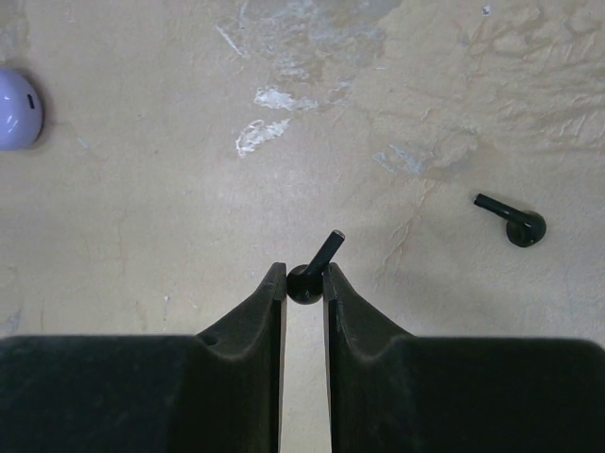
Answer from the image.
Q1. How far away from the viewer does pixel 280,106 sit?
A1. Roughly 7.5 in

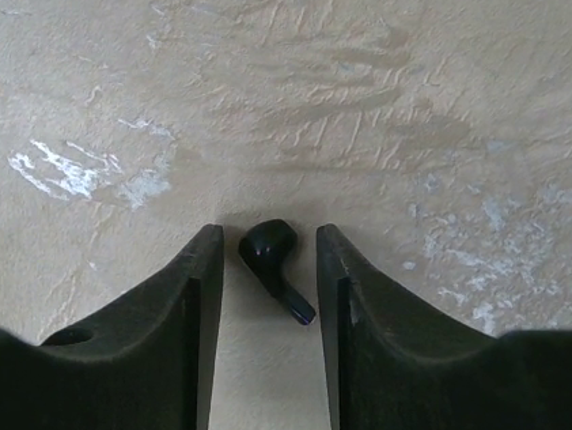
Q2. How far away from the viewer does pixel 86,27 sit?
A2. Roughly 5.5 in

